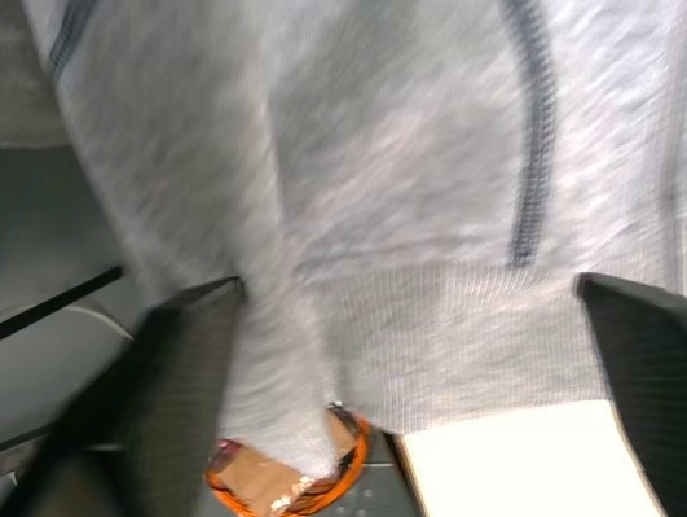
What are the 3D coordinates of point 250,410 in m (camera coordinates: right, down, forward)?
(-0.021, 0.034, 0.117)

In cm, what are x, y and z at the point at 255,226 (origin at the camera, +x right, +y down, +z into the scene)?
(-1.7, -0.6, 9.9)

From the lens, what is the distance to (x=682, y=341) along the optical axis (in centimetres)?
7.1

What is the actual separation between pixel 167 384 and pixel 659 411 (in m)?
0.07

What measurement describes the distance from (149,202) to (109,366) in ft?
0.13

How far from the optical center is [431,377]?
13.7cm

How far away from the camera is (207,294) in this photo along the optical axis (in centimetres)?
8.8

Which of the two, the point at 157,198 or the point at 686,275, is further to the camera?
the point at 686,275

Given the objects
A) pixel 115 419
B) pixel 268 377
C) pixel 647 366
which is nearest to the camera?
pixel 115 419

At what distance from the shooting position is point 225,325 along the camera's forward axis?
0.308 ft

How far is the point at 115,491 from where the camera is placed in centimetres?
5.9

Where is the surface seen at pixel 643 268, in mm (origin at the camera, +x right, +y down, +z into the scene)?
(78, 3, 130)

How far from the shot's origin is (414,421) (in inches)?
5.66

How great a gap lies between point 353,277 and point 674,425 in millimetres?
64

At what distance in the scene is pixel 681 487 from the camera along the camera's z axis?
0.07 meters

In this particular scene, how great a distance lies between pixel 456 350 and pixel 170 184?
8.3cm

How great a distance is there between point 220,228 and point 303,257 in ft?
0.06

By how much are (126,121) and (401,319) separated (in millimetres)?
77

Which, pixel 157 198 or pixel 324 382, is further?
pixel 324 382

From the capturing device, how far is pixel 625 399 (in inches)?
3.44

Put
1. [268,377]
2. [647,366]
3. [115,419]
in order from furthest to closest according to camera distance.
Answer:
[268,377], [647,366], [115,419]

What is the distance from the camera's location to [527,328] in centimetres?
13.3

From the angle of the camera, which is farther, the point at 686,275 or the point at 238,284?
the point at 686,275
